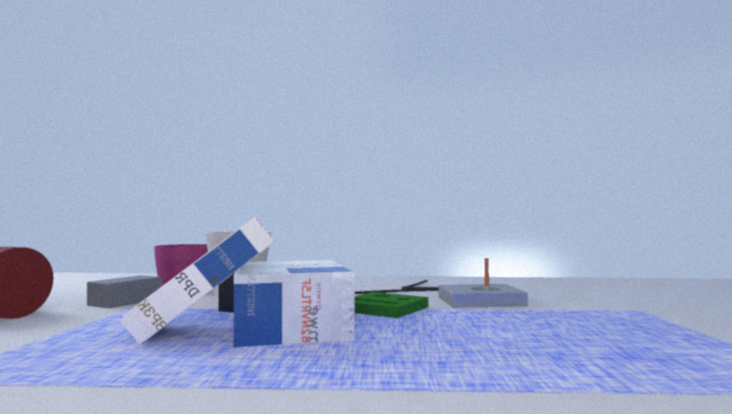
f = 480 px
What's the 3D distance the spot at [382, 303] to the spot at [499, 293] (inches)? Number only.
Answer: 5.0
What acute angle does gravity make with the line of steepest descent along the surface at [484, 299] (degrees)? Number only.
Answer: 0
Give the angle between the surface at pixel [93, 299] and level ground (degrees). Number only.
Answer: 90
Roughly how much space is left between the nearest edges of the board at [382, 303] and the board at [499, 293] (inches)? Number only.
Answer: 1.0
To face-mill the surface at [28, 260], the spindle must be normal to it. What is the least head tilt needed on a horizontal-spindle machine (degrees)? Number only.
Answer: 0
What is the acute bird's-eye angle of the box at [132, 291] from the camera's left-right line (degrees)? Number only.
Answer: 62
